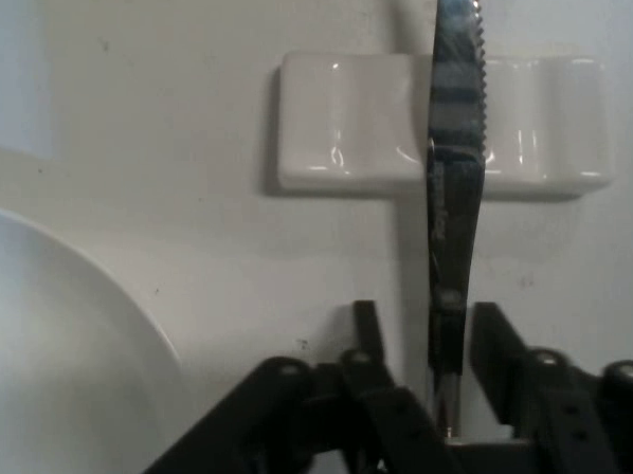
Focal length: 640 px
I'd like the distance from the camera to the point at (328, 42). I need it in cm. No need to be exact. Somewhere near 21 cm.
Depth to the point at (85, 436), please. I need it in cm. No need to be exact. It's 19 cm away.
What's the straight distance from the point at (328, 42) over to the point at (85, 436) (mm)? Somewhere around 144 mm.
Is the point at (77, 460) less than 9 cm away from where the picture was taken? No.
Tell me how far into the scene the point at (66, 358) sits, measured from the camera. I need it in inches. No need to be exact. Somewhere near 8 in.
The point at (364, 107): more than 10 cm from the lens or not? Yes.
